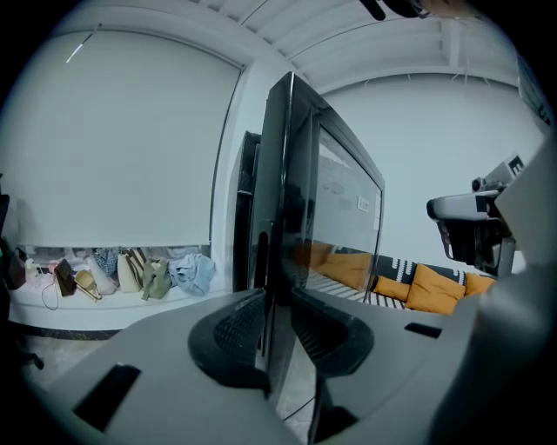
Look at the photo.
> does point column 214, row 247 exceed 240 centimetres in distance from the camera
Answer in JSON.
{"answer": false}
> point column 250, row 191 vs point column 164, row 221, which is further away
Answer in JSON.
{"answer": "point column 164, row 221"}
> Let me know the depth of point column 164, row 159. Answer in cm. Answer in JSON.
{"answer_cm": 73.8}
> What's the range from the camera to point column 271, row 111? Answer in cm. Answer in JSON.
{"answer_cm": 10.1}
> What depth does the camera see point column 177, row 134 at? Answer in cm. Answer in JSON.
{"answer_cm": 75.2}
> Estimate how far from the lens point column 290, row 231 is. Answer in cm. Answer in JSON.
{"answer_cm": 10.3}
